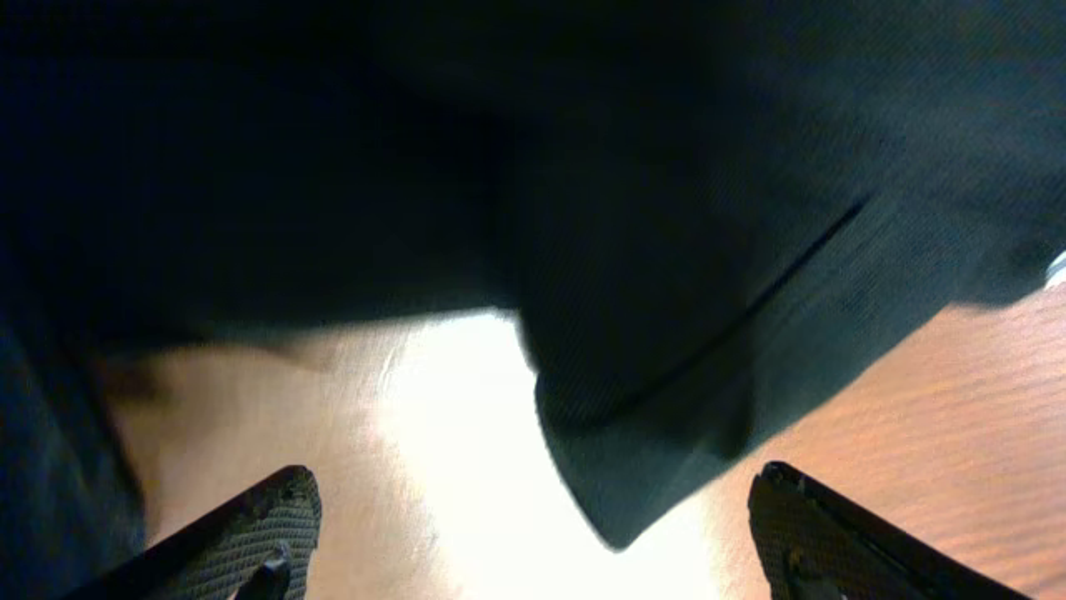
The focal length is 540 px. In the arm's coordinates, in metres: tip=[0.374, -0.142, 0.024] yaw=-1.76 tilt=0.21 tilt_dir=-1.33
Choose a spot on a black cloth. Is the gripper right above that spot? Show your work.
Black cloth: pixel (435, 150)
Spot straight below the gripper: (505, 391)
Offset right in the image ≈ -0.012 m
Offset up in the image ≈ 0.055 m
Image right, in the arm's axes = (cos(yaw), sin(yaw)) = (cos(-1.76), sin(-1.76)) = (-0.188, -0.982)
Image up, in the arm's axes = (-sin(yaw), cos(yaw)) = (0.982, -0.188)
Move = offset right × image right + offset up × image up = -0.012 × (-0.188, -0.982) + 0.055 × (0.982, -0.188) = (0.056, 0.001) m
Goal = tip + move = (0.374, -0.142) + (0.056, 0.001) = (0.430, -0.141) m
Distance to move = √(0.056² + 0.001²) = 0.056 m
Lined up (within 0.02 m)? 0.056 ≥ 0.02, so no
